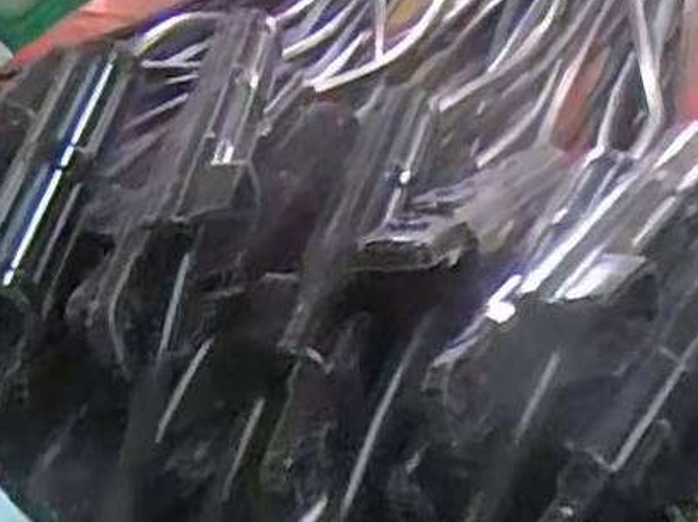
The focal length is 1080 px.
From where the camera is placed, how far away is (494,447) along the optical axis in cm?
28.4

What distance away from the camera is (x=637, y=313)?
307 mm

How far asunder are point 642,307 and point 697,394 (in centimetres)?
3.2

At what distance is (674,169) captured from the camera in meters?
0.375

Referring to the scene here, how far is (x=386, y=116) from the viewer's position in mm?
405

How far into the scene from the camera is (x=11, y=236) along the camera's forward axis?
346 millimetres

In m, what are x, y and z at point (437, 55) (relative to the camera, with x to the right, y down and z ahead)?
(0.055, -0.128, 0.671)

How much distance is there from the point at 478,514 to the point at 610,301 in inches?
2.75

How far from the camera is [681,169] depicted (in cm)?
37.7

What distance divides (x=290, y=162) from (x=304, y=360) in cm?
11.0

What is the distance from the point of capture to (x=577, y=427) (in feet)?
0.941

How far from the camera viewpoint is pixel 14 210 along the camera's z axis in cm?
34.9

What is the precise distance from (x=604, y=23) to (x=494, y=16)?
0.069m

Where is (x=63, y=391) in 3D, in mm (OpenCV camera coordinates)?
(-90, 41, 344)

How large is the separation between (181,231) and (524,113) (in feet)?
0.952

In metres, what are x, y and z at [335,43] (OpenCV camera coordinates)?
(-0.009, -0.139, 0.684)

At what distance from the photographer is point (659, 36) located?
0.678 m
